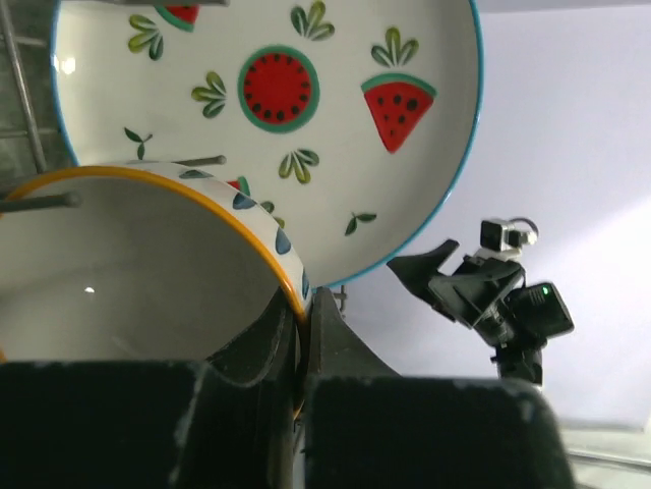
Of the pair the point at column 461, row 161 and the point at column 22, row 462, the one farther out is the point at column 461, row 161.
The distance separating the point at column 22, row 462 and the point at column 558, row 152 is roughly 0.99m.
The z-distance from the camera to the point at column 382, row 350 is 1.06m.
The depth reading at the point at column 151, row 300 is 0.17m.
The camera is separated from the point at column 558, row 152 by 0.84m.
